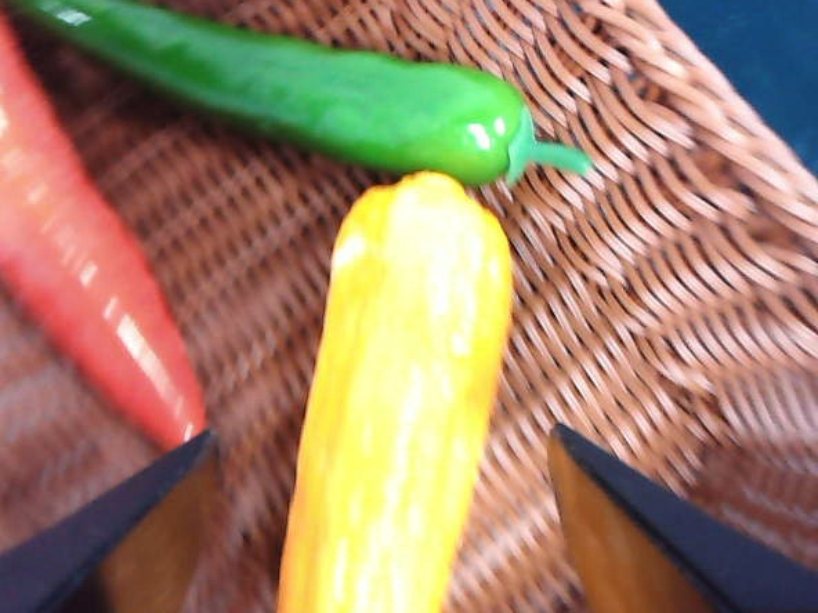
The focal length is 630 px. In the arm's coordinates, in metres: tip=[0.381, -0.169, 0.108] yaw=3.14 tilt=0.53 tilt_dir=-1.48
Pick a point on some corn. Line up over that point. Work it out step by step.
Corn: at (404, 403)
Going straight down, the gripper lands at: (395, 438)
Error right in the image ≈ 0.002 m
Error up in the image ≈ 0.008 m
Image right, in the arm's axes = (cos(yaw), sin(yaw)) = (cos(3.14), sin(3.14)) = (-1.000, 0.002)
Image up, in the arm's axes = (-sin(yaw), cos(yaw)) = (-0.002, -1.000)
Move = error right × image right + error up × image up = 0.002 × (-1.000, 0.002) + 0.008 × (-0.002, -1.000) = (-0.002, -0.008) m
New position = tip + move = (0.381, -0.169) + (-0.002, -0.008) = (0.379, -0.177) m
Length of the move = √((-0.002)² + (-0.008)²) = 0.008 m
Lined up before moving (within 0.02 m)? 0.008 < 0.02, so yes
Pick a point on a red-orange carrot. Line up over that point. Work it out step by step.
Red-orange carrot: at (58, 239)
Going straight down, the gripper lands at: (395, 438)
Error right in the image ≈ -0.087 m
Error up in the image ≈ 0.051 m
Image right, in the arm's axes = (cos(yaw), sin(yaw)) = (cos(3.14), sin(3.14)) = (-1.000, 0.002)
Image up, in the arm's axes = (-sin(yaw), cos(yaw)) = (-0.002, -1.000)
Move = error right × image right + error up × image up = -0.087 × (-1.000, 0.002) + 0.051 × (-0.002, -1.000) = (0.087, -0.051) m
New position = tip + move = (0.381, -0.169) + (0.087, -0.051) = (0.468, -0.220) m
Length of the move = √(0.087² + (-0.051)²) = 0.101 m
Lined up before moving (within 0.02 m)? 0.101 ≥ 0.02, so no
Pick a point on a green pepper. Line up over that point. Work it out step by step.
Green pepper: at (321, 91)
Going straight down, the gripper lands at: (395, 438)
Error right in the image ≈ -0.020 m
Error up in the image ≈ 0.094 m
Image right, in the arm's axes = (cos(yaw), sin(yaw)) = (cos(3.14), sin(3.14)) = (-1.000, 0.002)
Image up, in the arm's axes = (-sin(yaw), cos(yaw)) = (-0.002, -1.000)
Move = error right × image right + error up × image up = -0.020 × (-1.000, 0.002) + 0.094 × (-0.002, -1.000) = (0.020, -0.094) m
New position = tip + move = (0.381, -0.169) + (0.020, -0.094) = (0.401, -0.263) m
Length of the move = √(0.020² + (-0.094)²) = 0.096 m
Lined up before moving (within 0.02 m)? 0.096 ≥ 0.02, so no
